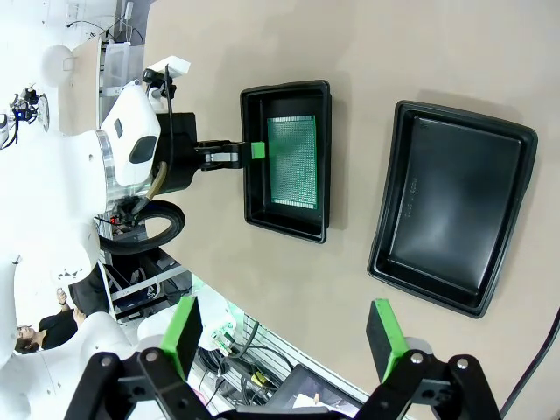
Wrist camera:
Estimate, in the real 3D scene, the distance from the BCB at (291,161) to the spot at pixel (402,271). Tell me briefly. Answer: Close to 198 mm.
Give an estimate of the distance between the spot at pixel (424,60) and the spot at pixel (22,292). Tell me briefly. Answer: They're about 3269 mm apart.
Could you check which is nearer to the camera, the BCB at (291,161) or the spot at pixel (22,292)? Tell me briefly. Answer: Looks like the BCB at (291,161).
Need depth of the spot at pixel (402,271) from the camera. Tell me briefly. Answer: Roughly 326 mm.
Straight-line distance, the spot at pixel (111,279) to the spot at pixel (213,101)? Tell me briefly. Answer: About 1838 mm apart.
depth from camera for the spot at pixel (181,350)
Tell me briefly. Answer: Roughly 102 mm.
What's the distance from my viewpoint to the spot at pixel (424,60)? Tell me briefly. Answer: Depth: 265 mm.
